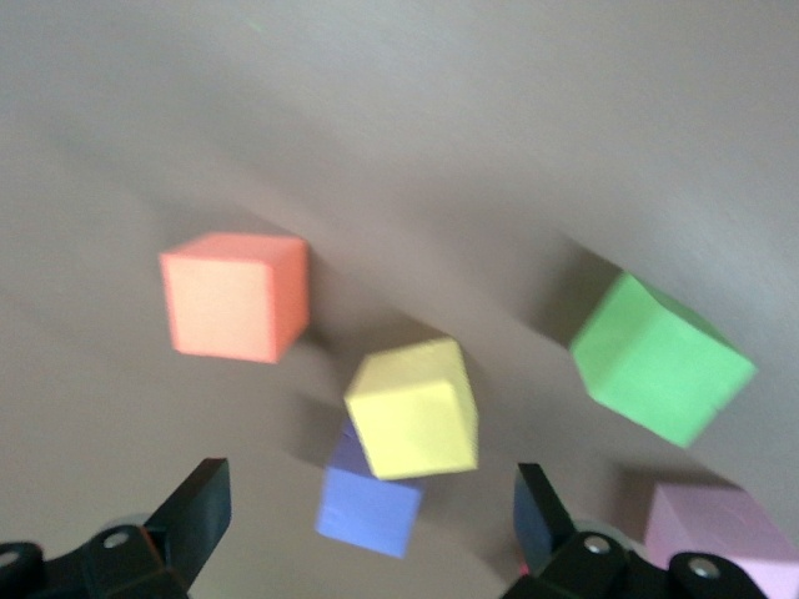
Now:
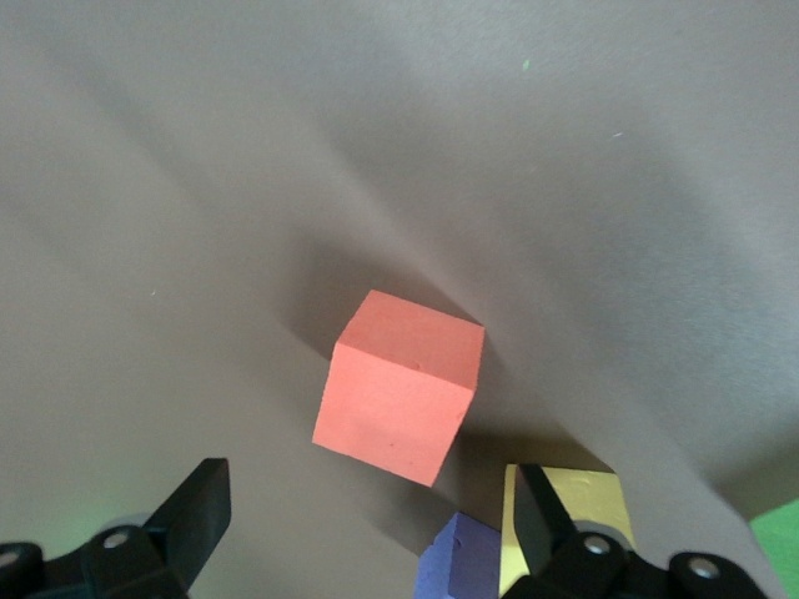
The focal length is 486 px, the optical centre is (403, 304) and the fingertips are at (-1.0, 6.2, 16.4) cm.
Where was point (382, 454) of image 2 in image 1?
[228, 344]
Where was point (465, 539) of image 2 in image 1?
[350, 430]
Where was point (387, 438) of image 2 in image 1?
[225, 327]
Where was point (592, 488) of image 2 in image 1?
[436, 356]
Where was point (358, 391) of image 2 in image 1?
[192, 293]
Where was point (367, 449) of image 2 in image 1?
[215, 343]
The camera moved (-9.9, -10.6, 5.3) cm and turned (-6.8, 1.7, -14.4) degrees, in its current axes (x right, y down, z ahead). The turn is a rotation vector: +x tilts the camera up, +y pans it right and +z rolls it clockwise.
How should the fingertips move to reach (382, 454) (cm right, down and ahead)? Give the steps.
Same point in image 1: (228, 344)
Lens distortion: small
Without the rotation = (228, 344) rotated by (6.8, -1.7, 14.4) degrees = (214, 240)
Disparity in y = 240 - 454 = -214 px
Pixels from centre = 240 - 304 = -64 px
Depth = (focal length * move down - pixels from centre * move ahead) / disparity = (486 * (-10.6) - (-64) * 5.3) / (-214) = (-5151.6 - (-339.2)) / (-214) = -4812.4 / (-214) = 22.5 cm
Right of the camera = (x - centre x) * depth / focal length = (382 - 403) * 22.5 / 486 = -1.0 cm
Down from the camera = (y - centre y) * depth / focal length = (454 - 304) * 22.5 / 486 = 6.9 cm
From the fingertips = (right, down, depth) - fingertips = (-1.0, 6.9, 22.5) - (-1.0, 6.2, 16.4) = (0.0, 0.7, 6.1) cm
Between the fingers? no
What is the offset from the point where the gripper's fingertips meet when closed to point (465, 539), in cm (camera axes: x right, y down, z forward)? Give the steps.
Same point in image 1: (350, 430)
Lens distortion: small
Without the rotation = (350, 430) rotated by (6.8, -1.7, 14.4) degrees = (315, 353)
Disparity in y = 353 - 539 = -186 px
Pixels from centre = 353 - 304 = 49 px
Depth = (focal length * move down - pixels from centre * move ahead) / disparity = (486 * (-10.6) - 49 * 5.3) / (-186) = (-5151.6 - 259.7) / (-186) = -5411.3 / (-186) = 29.1 cm
Right of the camera = (x - centre x) * depth / focal length = (465 - 403) * 29.1 / 486 = 3.7 cm
Down from the camera = (y - centre y) * depth / focal length = (539 - 304) * 29.1 / 486 = 14.1 cm
From the fingertips = (right, down, depth) - fingertips = (3.7, 14.1, 29.1) - (-1.0, 6.2, 16.4) = (4.7, 7.9, 12.7) cm
Between the fingers? no
